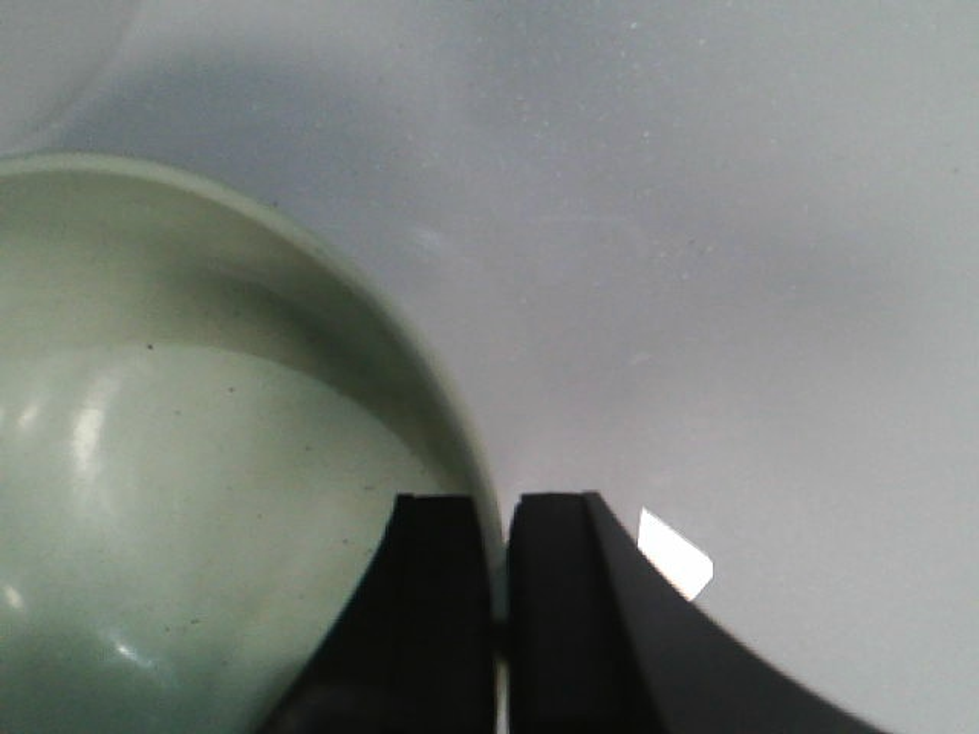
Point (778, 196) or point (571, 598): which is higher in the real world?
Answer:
The one that's higher is point (571, 598).
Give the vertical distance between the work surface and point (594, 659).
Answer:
Relative to the work surface, the height of point (594, 659) is 3.5 inches.
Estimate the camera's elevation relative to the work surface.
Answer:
The lens's height over the work surface is 6.5 inches.
